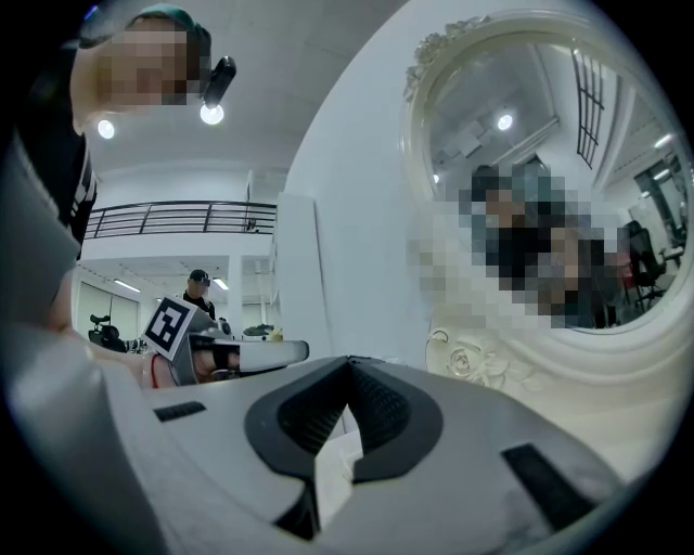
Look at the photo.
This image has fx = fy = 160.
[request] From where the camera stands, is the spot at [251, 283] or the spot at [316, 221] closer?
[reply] It's the spot at [316, 221].
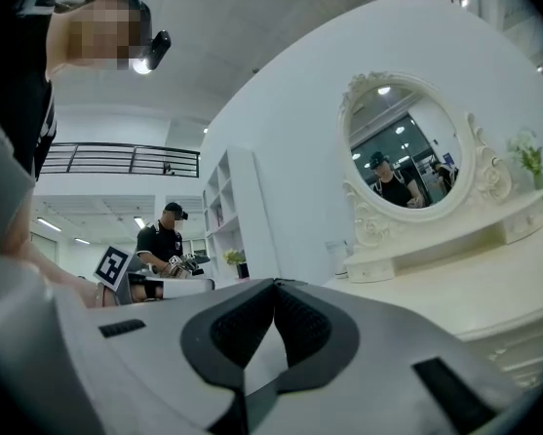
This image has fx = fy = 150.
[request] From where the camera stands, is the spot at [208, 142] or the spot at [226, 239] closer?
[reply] It's the spot at [226, 239].
